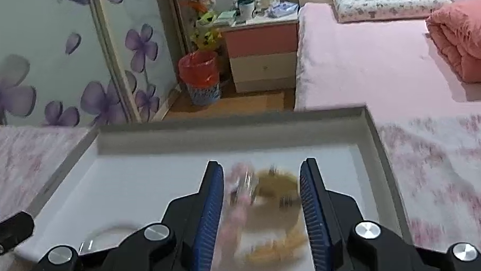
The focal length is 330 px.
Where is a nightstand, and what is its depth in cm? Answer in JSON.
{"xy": [261, 46], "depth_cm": 192.2}
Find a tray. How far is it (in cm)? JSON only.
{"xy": [117, 184], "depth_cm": 31.4}
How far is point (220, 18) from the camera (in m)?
2.027
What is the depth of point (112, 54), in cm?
150.0
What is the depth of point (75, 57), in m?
1.264
